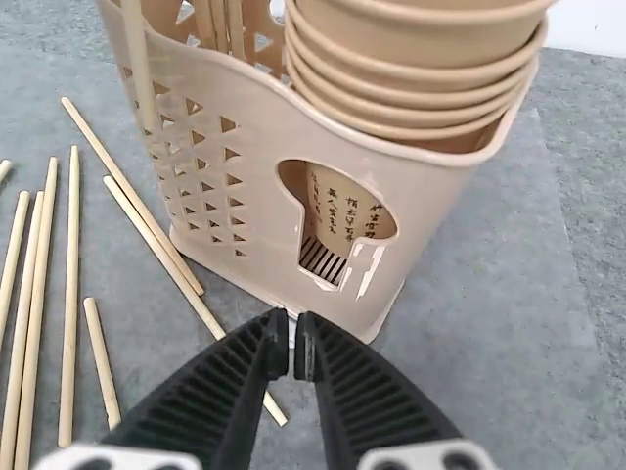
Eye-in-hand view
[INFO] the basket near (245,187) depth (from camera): 0.19 m
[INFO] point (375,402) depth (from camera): 0.09 m
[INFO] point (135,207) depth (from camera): 0.28 m
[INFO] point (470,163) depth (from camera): 0.12 m
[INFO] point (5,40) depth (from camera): 0.34 m
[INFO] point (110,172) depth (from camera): 0.29 m
